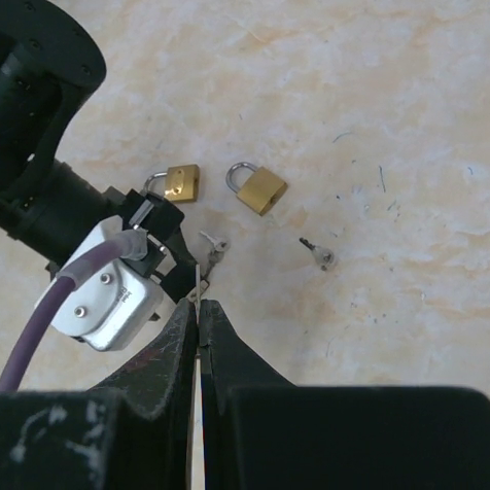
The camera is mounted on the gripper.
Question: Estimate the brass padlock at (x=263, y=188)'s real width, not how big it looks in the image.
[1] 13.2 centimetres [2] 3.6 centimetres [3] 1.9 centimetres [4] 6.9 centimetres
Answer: [2]

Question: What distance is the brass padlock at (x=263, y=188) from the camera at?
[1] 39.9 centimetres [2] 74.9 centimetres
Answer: [1]

